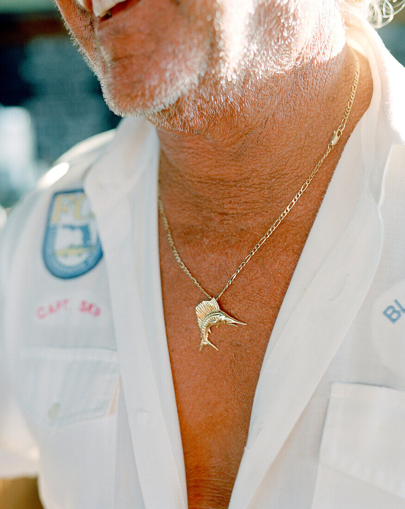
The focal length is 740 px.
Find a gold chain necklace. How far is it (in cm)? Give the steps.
Pixel: (211, 305)
Edge pixels: (201, 350), (359, 71)
Span in the image = √((359 - 201)² + (350 - 71)²) = 321 px
Physical span ≈ 25.2 cm
Depth = focal length × physical span / span in the image = 740 × 25.2 / 321 = 58.1 cm
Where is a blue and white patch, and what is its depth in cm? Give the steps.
Pixel: (71, 236)
Edge pixels: (71, 190), (71, 276)
Span in the image = 276 - 190 = 86 px
Physical span ≈ 7.7 cm
Depth = focal length × physical span / span in the image = 740 × 7.7 / 86 = 66.3 cm
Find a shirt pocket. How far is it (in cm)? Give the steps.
Pixel: (66, 384)
Edge pixels: (18, 391), (118, 376)
Span in the image = √((118 - 18)² + (391 - 376)²) = 101 px
Physical span ≈ 8.3 cm
Depth = focal length × physical span / span in the image = 740 × 8.3 / 101 = 60.8 cm
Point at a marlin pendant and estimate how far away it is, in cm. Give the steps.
Pixel: (211, 319)
Edge pixels: (200, 351), (216, 299)
Span in the image = √((216 - 200)² + (351 - 299)²) = 54 px
Physical span ≈ 4.2 cm
Depth = focal length × physical span / span in the image = 740 × 4.2 / 54 = 57.6 cm
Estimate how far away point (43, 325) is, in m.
0.63
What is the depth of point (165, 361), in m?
0.58
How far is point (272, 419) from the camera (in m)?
0.52
